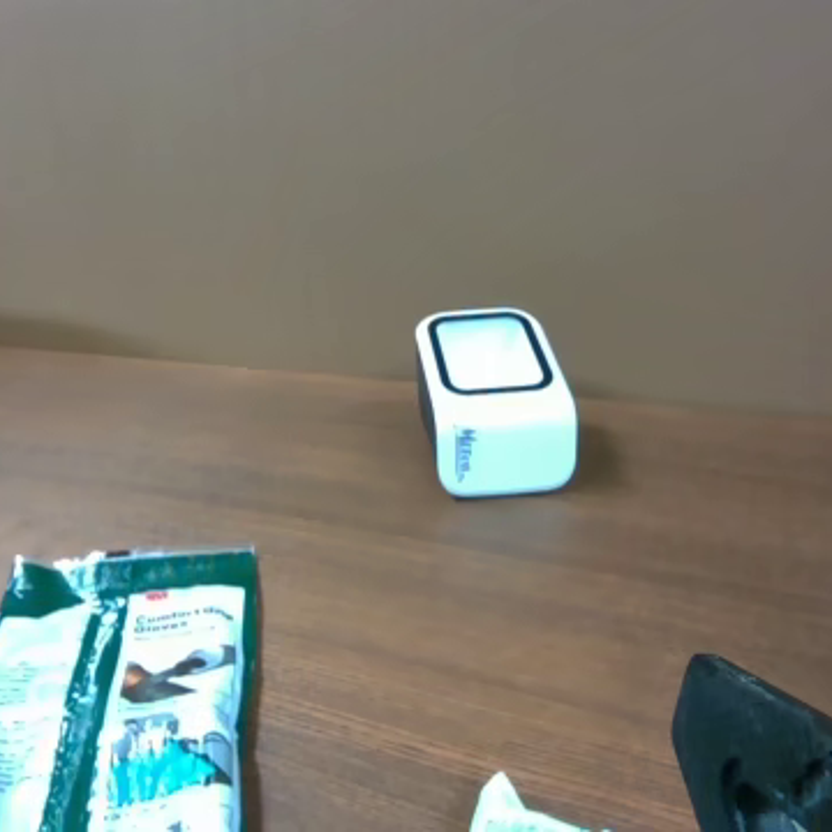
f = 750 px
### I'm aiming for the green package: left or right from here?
Left.

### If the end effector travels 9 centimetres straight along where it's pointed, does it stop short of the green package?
Yes.

